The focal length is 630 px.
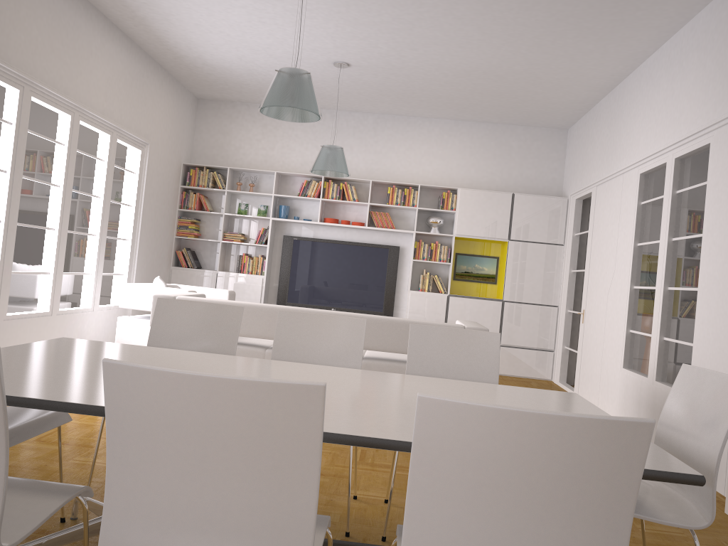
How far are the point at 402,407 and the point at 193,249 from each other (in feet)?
24.5

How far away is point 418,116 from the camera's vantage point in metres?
9.01

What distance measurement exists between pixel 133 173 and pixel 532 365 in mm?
5645

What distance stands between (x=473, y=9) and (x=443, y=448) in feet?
15.9

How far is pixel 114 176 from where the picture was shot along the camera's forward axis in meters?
6.99

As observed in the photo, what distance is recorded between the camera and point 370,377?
271 cm

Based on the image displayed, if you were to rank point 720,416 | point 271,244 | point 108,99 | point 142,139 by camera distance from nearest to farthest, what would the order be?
point 720,416, point 108,99, point 142,139, point 271,244

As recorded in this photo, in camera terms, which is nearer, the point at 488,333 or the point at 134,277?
the point at 488,333

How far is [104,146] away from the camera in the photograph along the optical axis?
6.70 metres

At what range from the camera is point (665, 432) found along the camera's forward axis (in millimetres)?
2426

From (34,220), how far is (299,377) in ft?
13.5

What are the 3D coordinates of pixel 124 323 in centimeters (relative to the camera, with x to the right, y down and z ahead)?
(-242, 64, 638)

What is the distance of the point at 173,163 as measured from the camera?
28.1 feet

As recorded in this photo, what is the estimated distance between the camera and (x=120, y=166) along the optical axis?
7103 mm

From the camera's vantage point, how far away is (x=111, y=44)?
6.54 m

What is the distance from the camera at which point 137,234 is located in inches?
298

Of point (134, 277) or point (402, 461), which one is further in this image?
point (134, 277)

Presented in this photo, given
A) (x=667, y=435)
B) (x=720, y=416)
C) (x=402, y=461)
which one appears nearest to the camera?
(x=720, y=416)

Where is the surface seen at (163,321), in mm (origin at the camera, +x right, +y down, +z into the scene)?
(-1066, 330, 3356)

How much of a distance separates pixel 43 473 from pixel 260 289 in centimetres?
559

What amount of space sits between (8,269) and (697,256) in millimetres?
5449

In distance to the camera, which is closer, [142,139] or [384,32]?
[384,32]

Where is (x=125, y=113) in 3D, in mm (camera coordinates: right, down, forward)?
(-2646, -1624, 6994)
